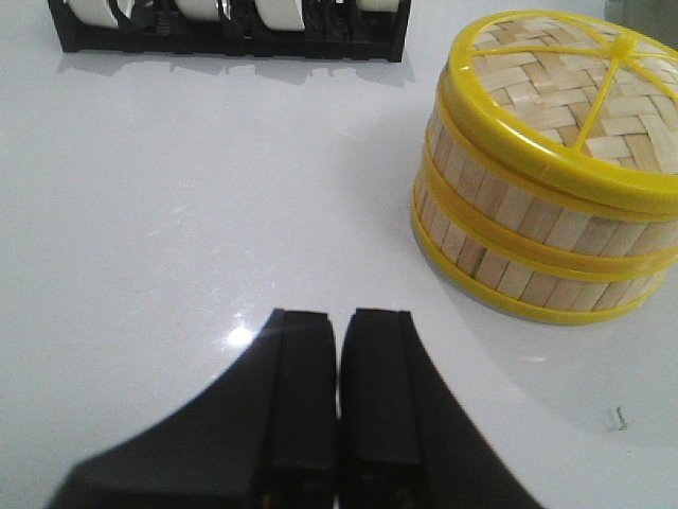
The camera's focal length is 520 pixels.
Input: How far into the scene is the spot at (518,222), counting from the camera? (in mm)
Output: 346 mm
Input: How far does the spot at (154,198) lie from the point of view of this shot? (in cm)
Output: 45.5 cm
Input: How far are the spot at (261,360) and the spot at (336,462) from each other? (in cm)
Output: 2.3 cm
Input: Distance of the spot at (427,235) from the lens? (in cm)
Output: 43.1 cm
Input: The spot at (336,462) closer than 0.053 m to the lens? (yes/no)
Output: no
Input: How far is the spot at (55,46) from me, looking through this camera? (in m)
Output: 0.613 m
